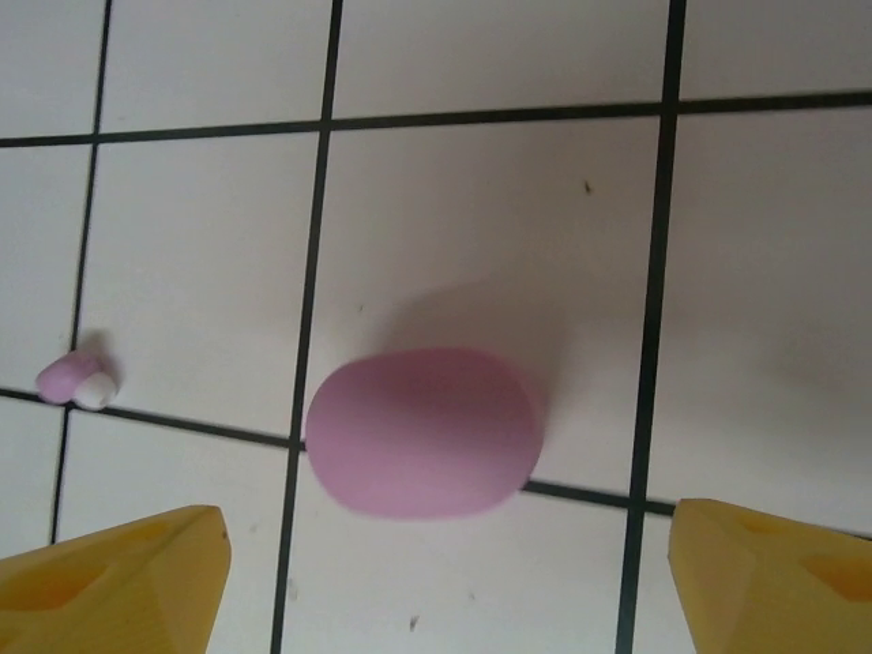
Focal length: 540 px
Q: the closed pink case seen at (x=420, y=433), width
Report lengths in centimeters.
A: Approximately 4.2 centimeters.
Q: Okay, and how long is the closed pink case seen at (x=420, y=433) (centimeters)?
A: My estimate is 6.1 centimeters.
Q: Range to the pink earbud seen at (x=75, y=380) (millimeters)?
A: It's 184 millimeters away.
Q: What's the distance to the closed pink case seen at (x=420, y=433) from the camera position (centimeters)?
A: I'd say 13.0 centimeters.
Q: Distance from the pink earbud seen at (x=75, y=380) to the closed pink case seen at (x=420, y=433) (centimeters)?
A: About 13.3 centimeters.
